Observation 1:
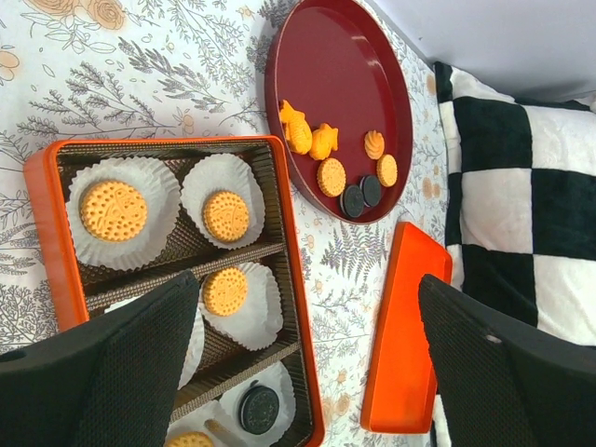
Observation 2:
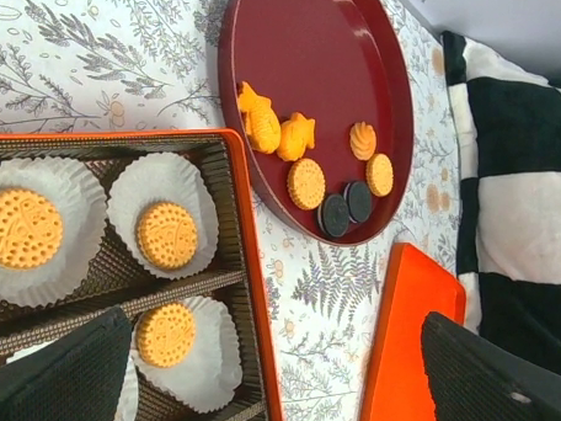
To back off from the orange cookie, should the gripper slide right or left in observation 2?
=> right
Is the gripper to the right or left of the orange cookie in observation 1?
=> right
